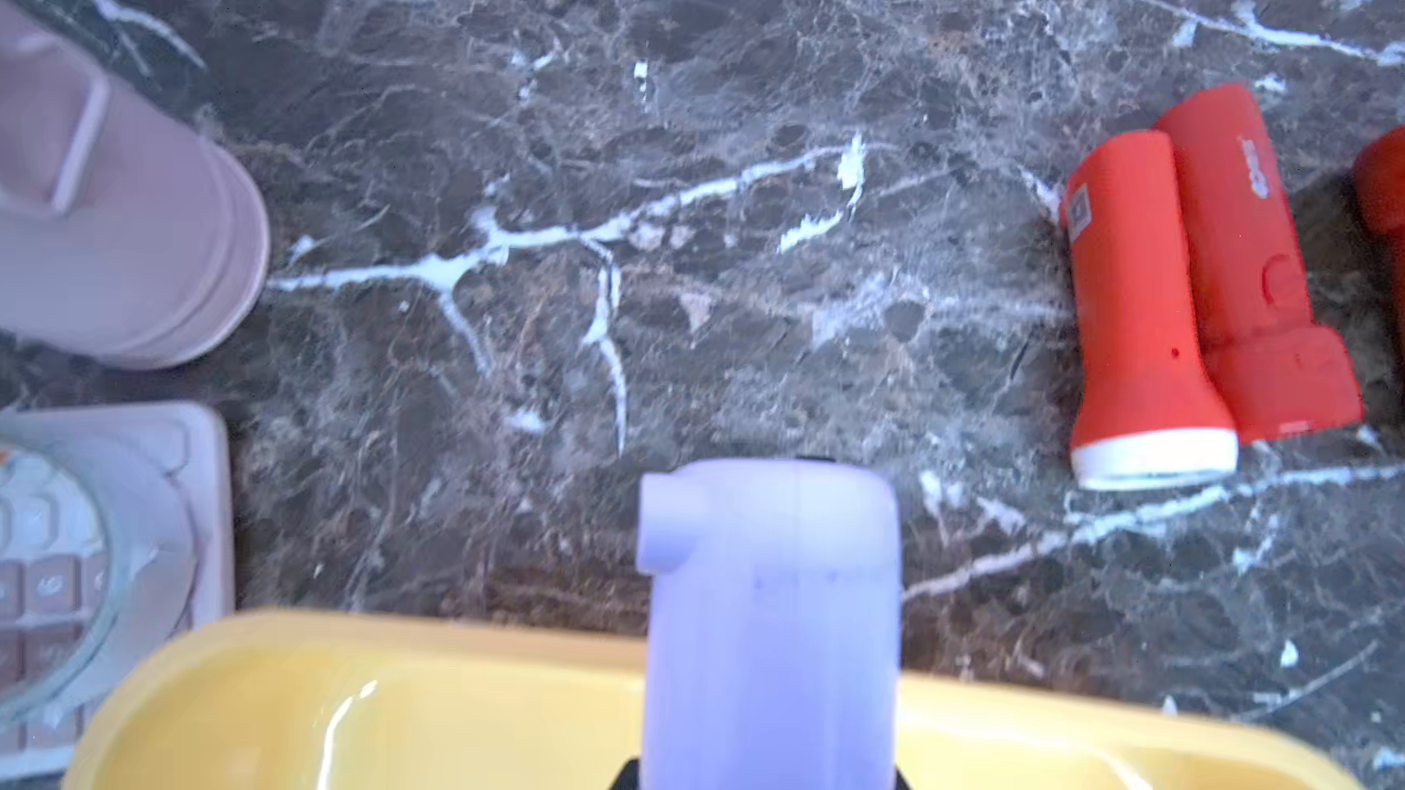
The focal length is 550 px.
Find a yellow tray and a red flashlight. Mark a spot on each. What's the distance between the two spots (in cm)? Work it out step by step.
Yellow tray: pixel (337, 783), depth ≈ 20.6 cm
Red flashlight: pixel (1278, 363), depth ≈ 18.5 cm
Gap across the image ≈ 36.2 cm
Depth gap = 20.6 − 18.5 = 2.1 cm
Distance = √(gap across the image² + depth gap²) = √(36.2² + 2.1²) = 36.3 cm
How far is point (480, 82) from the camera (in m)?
0.232
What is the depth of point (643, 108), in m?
0.232
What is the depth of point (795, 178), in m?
0.230
